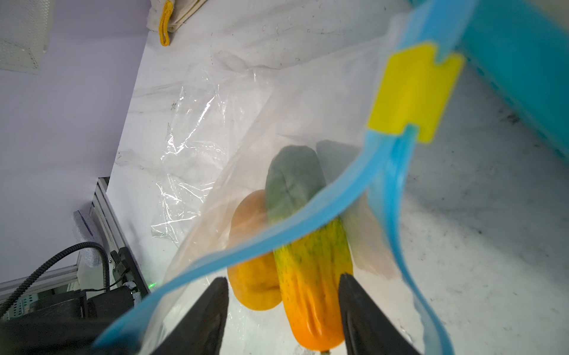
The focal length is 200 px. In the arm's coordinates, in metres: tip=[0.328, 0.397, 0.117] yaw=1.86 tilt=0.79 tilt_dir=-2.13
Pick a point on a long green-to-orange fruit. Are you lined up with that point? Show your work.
Long green-to-orange fruit: at (313, 261)
Where the gripper would land if lowered vertically: (303, 268)
Gap right in the image ≈ 0.004 m
Gap up in the image ≈ 0.003 m
Image right, in the arm's axes = (cos(yaw), sin(yaw)) = (cos(1.86), sin(1.86)) = (-0.285, 0.958)
Image up, in the arm's axes = (-sin(yaw), cos(yaw)) = (-0.958, -0.285)
Move = gap right × image right + gap up × image up = 0.004 × (-0.285, 0.958) + 0.003 × (-0.958, -0.285) = (-0.004, 0.003) m
New position = tip + move = (0.328, 0.397) + (-0.004, 0.003) = (0.324, 0.400) m
Distance to move = √((-0.004)² + 0.003²) = 0.005 m
Lined up (within 0.02 m)? 0.005 < 0.02, so yes
